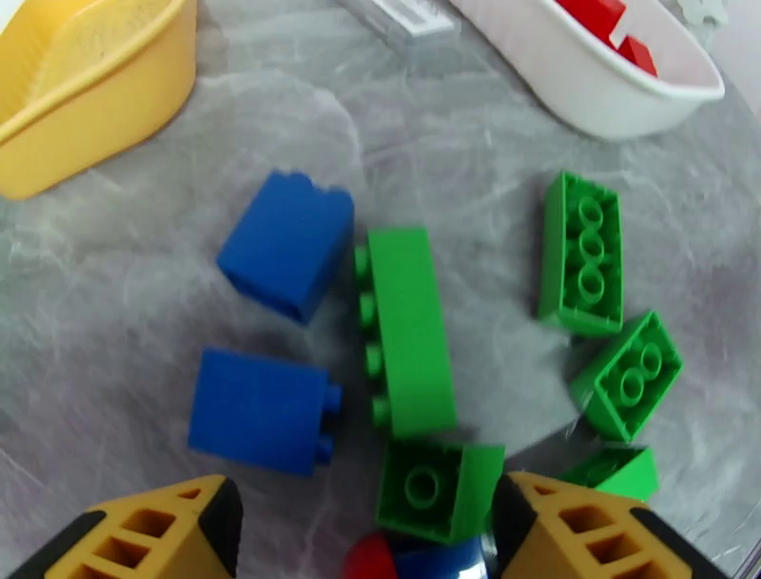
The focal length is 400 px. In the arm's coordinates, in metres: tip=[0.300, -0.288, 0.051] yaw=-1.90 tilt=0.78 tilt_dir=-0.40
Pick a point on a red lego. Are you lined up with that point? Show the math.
Red lego: pixel (633, 49)
Spot straight below the gripper: (367, 471)
Offset right in the picture ≈ 0.173 m
Offset up in the picture ≈ 0.229 m
Picture right, in the arm's axes = (cos(yaw), sin(yaw)) = (cos(-1.90), sin(-1.90)) = (-0.323, -0.946)
Picture up, in the arm's axes = (-sin(yaw), cos(yaw)) = (0.946, -0.323)
Move = offset right × picture right + offset up × picture up = 0.173 × (-0.323, -0.946) + 0.229 × (0.946, -0.323) = (0.161, -0.238) m
New position = tip + move = (0.300, -0.288) + (0.161, -0.238) = (0.461, -0.526) m
Length of the move = √(0.161² + (-0.238)²) = 0.287 m
Lined up (within 0.02 m)? 0.287 ≥ 0.02, so no
